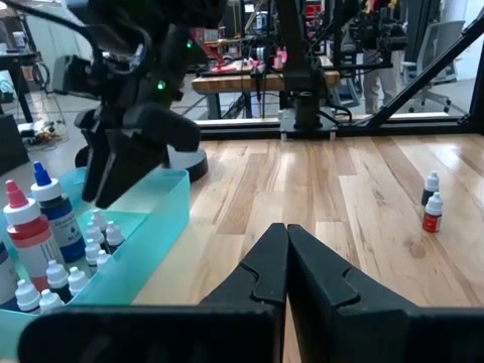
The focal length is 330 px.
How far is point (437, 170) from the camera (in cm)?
54.4
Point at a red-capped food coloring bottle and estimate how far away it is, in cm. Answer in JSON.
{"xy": [28, 228], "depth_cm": 31.5}
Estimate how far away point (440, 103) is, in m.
3.281
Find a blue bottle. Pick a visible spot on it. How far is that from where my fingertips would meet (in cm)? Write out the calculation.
Where the fingertips would meet: pixel (290, 241), depth ≈ 11.0 cm
Blue bottle: pixel (48, 195), depth ≈ 35.5 cm
Forward = object depth − fingertip depth = 35.5 − 11.0 = 24.5 cm
Right of the fingertips ≈ -24.2 cm
Down from the fingertips ≈ -0.8 cm
Distance = √(forward² + right² + down²) = √(24.5² + (-24.2)² + (-0.8)²) = 34.4 cm
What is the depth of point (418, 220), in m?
0.417
